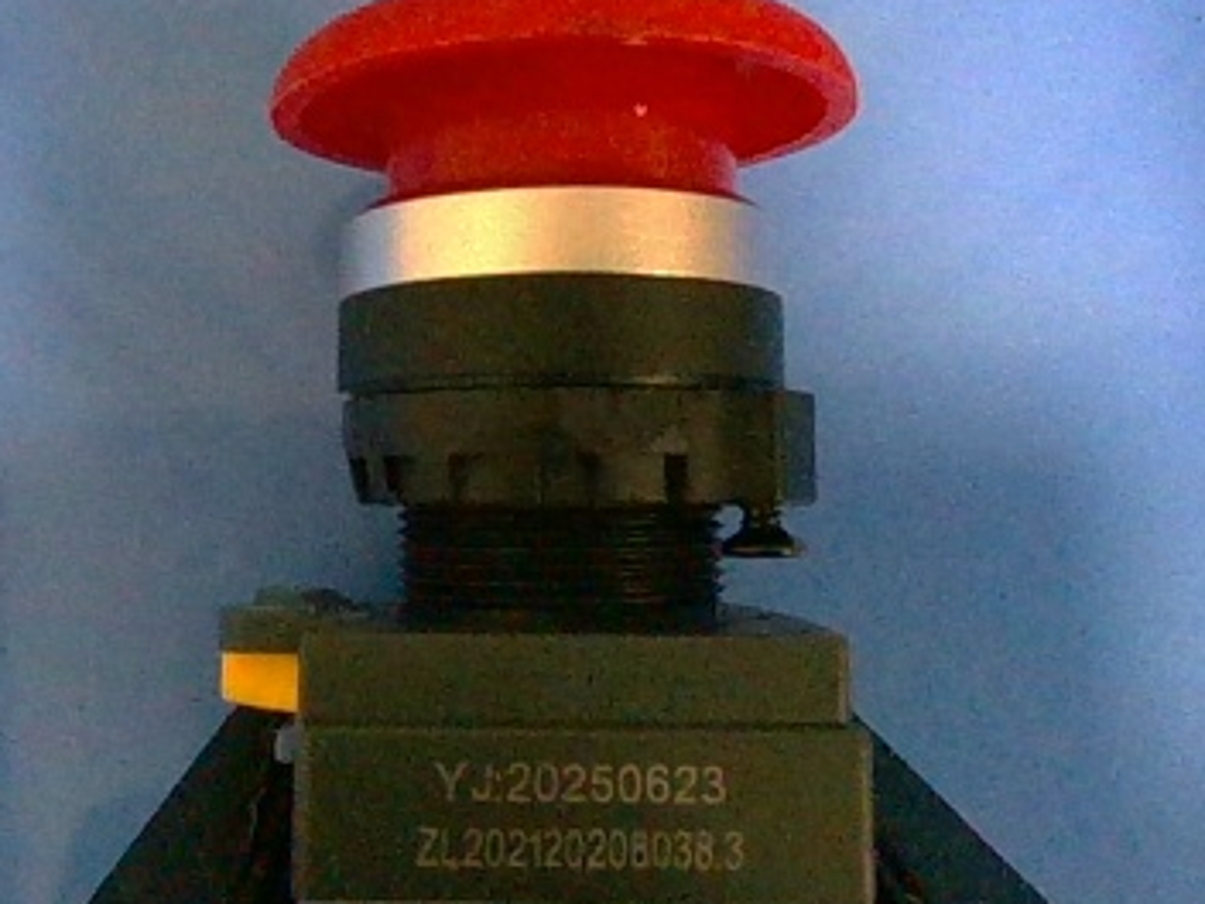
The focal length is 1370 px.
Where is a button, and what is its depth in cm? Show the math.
Location: (563, 77)
Edges: (278, 86), (853, 79)
Apparent size = sqrt((853 - 278)**2 + (86 - 79)**2) = 575 px
Physical size ~ 3.6 cm
Distance from the camera = focal length * physical size / apparent size = 1370 * 3.6 / 575 = 8.6 cm
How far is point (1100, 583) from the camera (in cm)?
11.3
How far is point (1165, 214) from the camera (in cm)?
11.7
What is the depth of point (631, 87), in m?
0.08
